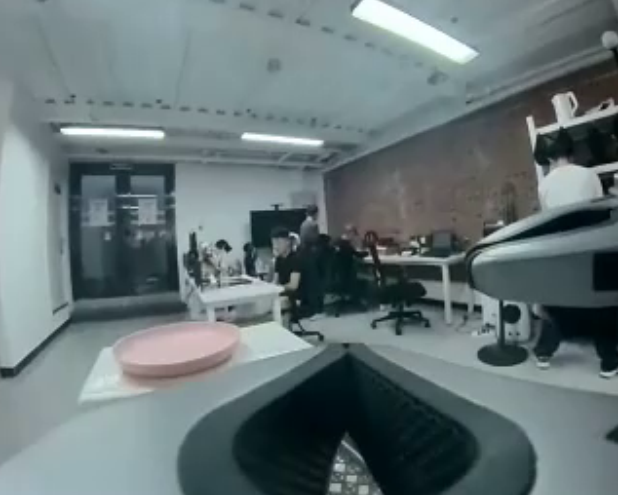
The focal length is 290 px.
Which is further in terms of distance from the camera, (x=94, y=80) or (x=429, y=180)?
(x=429, y=180)

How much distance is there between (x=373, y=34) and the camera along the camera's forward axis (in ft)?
7.347

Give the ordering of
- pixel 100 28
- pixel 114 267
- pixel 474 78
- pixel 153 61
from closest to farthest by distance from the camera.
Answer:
pixel 100 28
pixel 153 61
pixel 474 78
pixel 114 267

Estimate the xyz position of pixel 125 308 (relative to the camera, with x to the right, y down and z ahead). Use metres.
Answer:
(-3.256, 1.159, 4.942)

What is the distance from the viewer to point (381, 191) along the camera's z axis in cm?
487.0

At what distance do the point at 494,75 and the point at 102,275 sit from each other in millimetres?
6771

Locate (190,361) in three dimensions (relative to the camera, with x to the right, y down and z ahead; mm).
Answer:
(-201, 195, 484)

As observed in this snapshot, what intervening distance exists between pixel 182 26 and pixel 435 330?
3.872 m

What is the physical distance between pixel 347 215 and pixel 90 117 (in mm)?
4556

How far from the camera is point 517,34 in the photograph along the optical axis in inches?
78.49

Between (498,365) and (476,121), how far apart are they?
9.247 feet

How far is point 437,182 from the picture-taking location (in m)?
3.796

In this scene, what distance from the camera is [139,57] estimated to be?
2.303 metres

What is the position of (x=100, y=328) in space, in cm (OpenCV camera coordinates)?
(-312.4, 128.6, 403.2)

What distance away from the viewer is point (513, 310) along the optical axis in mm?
2353

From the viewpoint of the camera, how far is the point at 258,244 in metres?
5.416

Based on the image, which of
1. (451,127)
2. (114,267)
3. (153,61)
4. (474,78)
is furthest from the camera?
(114,267)

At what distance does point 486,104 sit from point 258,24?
2.769 metres

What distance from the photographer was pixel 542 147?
6.486ft

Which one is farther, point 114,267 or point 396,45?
point 114,267

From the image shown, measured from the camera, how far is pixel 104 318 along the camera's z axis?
4606mm

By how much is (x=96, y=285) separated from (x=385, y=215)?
518.8 cm

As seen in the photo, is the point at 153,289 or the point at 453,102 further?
the point at 153,289
